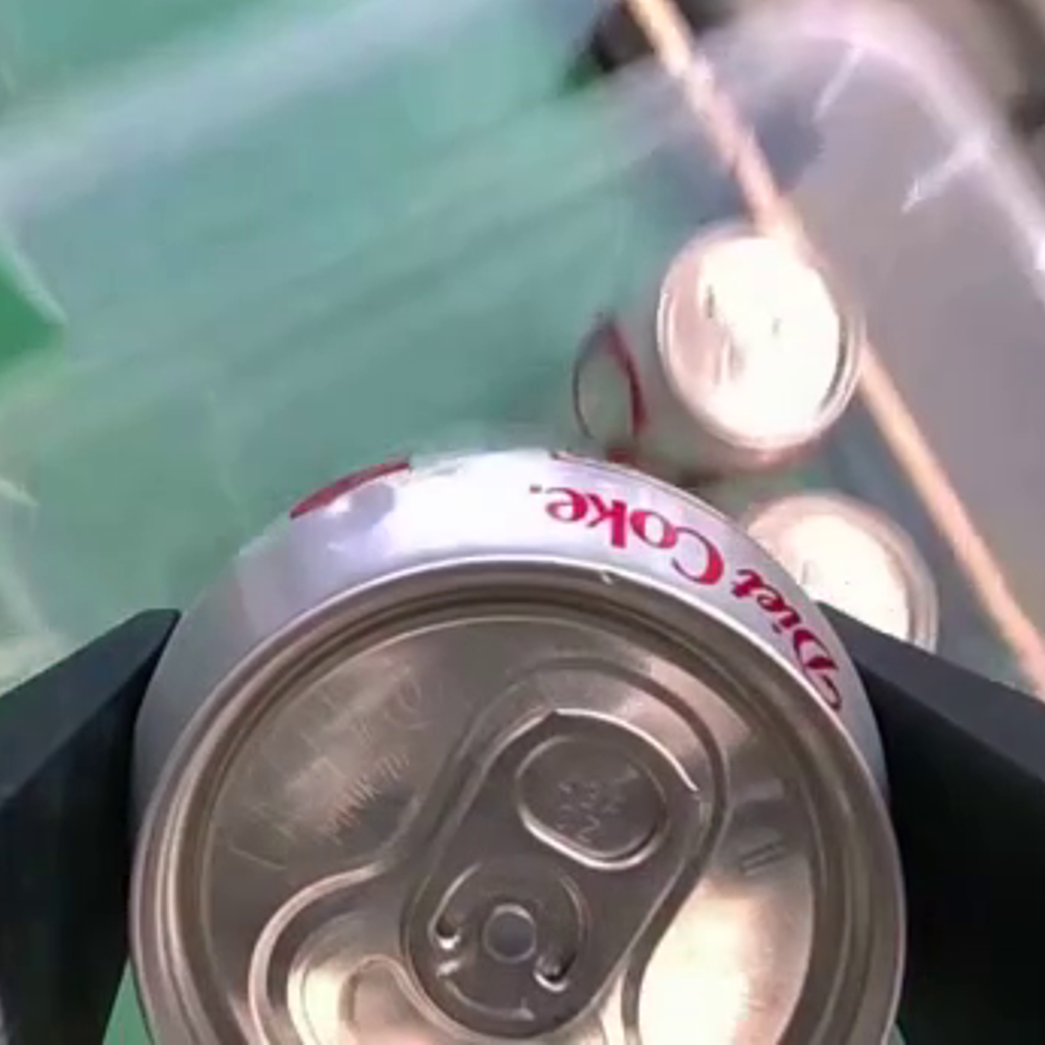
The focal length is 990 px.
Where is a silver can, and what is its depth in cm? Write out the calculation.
Pixel: (849, 555)
Edge pixels: (756, 510), (938, 600)
Apparent size = √((938 - 756)² + (600 - 510)²) = 203 px
Real size ≈ 5.0 cm
Distance from the camera = focal length · real size / apparent size = 990 · 5.0 / 203 = 24.4 cm
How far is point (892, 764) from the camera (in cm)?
8.2
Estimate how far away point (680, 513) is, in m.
0.08
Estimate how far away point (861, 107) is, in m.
0.26
